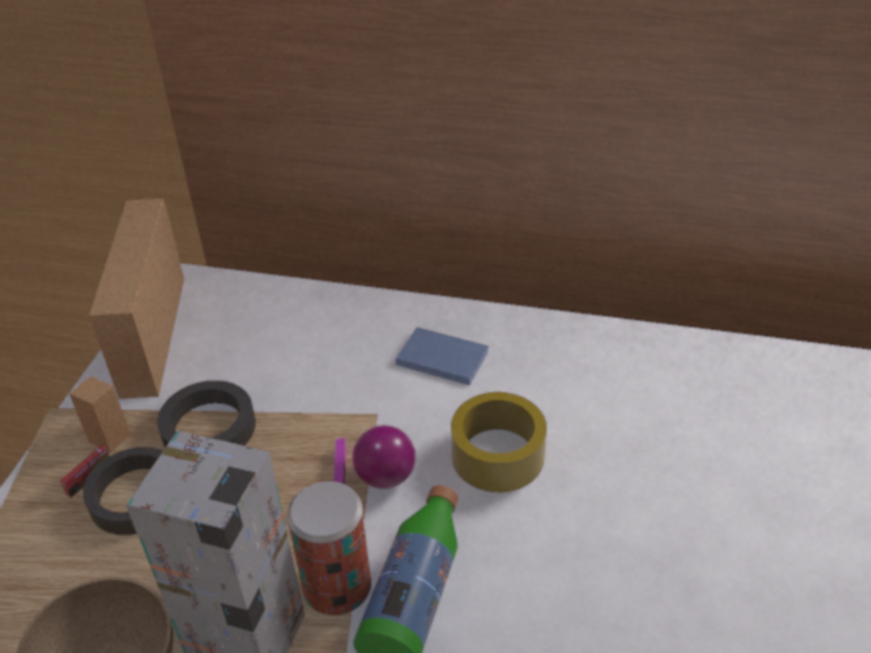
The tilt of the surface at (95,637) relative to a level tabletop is 38°.
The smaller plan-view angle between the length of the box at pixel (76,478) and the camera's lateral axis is 58°.
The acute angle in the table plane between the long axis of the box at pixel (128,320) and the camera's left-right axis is 86°.
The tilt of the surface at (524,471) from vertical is 0°.
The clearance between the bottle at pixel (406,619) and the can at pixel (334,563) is 1.1 cm.
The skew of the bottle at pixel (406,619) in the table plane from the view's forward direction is 18°.
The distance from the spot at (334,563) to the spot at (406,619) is 7.9 cm.
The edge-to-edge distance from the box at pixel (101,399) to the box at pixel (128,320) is 3.9 cm.
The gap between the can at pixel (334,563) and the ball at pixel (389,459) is 7.4 cm.
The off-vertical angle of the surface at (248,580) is 0°.
